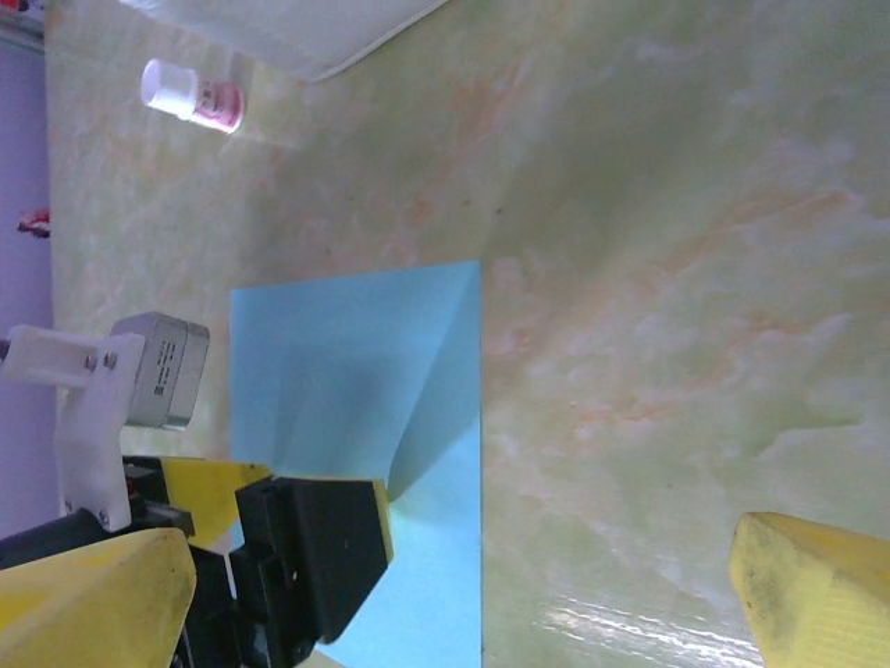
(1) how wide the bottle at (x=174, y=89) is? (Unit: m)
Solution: 0.027
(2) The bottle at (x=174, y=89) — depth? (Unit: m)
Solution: 0.302
